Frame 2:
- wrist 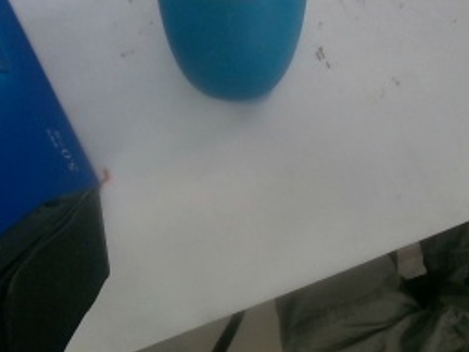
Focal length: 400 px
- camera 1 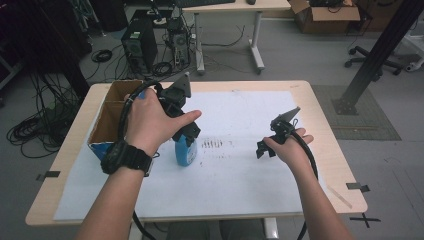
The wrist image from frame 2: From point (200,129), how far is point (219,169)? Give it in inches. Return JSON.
{"value_in": 1.3}
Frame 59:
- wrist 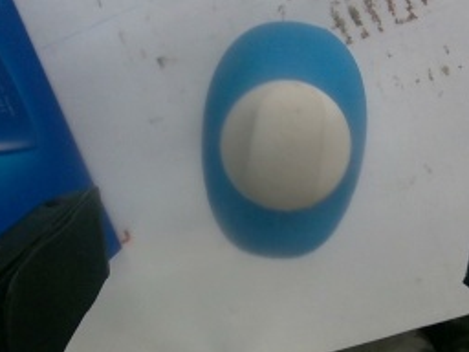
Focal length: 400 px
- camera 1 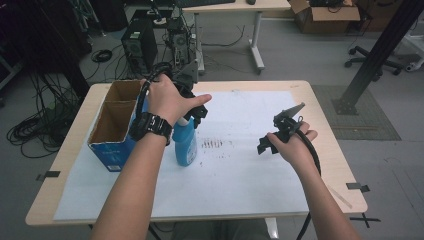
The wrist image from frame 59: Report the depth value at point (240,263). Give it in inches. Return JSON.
{"value_in": 12.2}
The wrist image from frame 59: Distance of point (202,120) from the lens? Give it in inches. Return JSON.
{"value_in": 11.3}
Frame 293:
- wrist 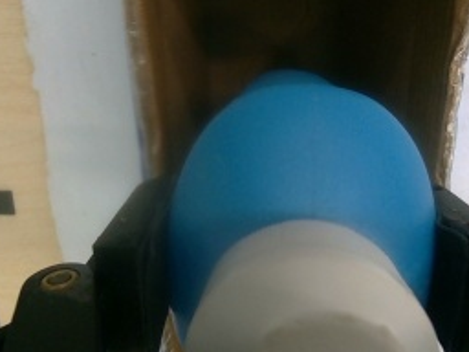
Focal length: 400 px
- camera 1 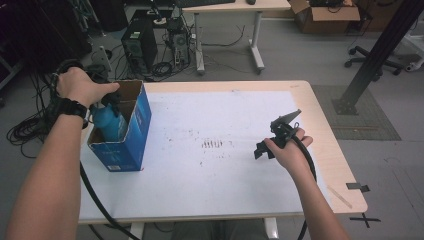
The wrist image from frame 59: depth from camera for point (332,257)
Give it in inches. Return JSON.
{"value_in": 11.9}
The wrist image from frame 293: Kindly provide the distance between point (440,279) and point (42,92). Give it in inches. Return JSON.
{"value_in": 11.7}
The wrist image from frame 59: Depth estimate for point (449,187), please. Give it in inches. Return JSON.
{"value_in": 11.1}
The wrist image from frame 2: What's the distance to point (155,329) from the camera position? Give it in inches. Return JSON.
{"value_in": 13.2}
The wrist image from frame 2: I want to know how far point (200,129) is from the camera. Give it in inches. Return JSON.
{"value_in": 11.9}
